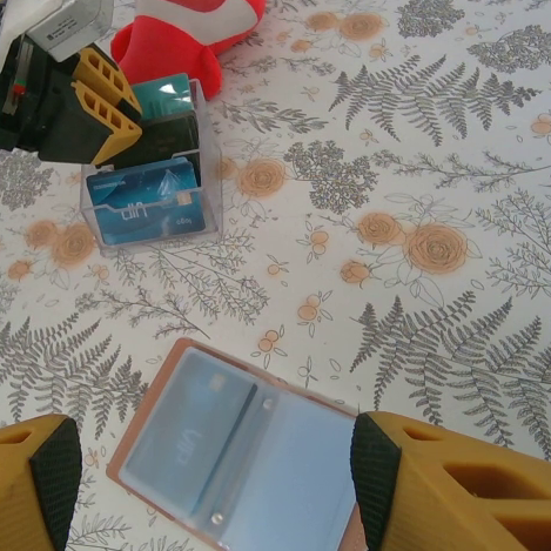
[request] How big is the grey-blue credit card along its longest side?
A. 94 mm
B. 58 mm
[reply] A. 94 mm
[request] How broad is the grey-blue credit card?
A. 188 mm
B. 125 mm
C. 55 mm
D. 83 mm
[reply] C. 55 mm
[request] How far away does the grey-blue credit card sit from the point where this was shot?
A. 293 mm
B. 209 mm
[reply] A. 293 mm
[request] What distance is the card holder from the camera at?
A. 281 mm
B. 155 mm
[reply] A. 281 mm
